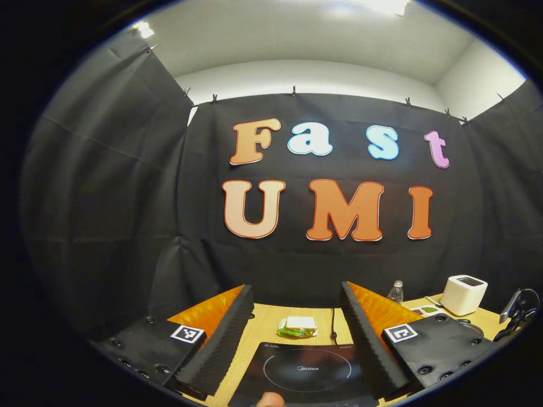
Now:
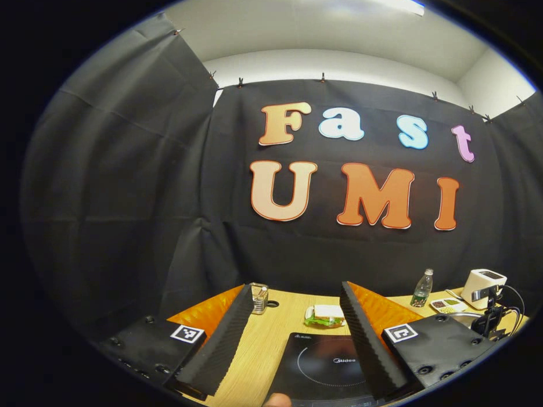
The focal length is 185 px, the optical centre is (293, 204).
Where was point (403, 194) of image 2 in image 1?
[372, 207]
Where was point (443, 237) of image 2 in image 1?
[418, 246]
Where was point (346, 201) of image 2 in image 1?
[315, 217]
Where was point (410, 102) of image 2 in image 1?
[381, 111]
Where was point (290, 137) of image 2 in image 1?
[259, 155]
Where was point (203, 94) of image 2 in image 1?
[177, 113]
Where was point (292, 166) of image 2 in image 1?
[261, 185]
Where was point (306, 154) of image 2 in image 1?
[276, 171]
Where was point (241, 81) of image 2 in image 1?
[215, 98]
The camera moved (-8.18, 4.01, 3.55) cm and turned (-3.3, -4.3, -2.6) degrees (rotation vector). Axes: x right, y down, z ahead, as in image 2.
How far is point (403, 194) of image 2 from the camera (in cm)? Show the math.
Match in image 1: (372, 207)
Lens distortion: too large to triangulate
Depth ≈ 80.7 cm
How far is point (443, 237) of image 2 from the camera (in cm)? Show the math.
Match in image 1: (418, 246)
Lens distortion: too large to triangulate
Depth ≈ 73.3 cm
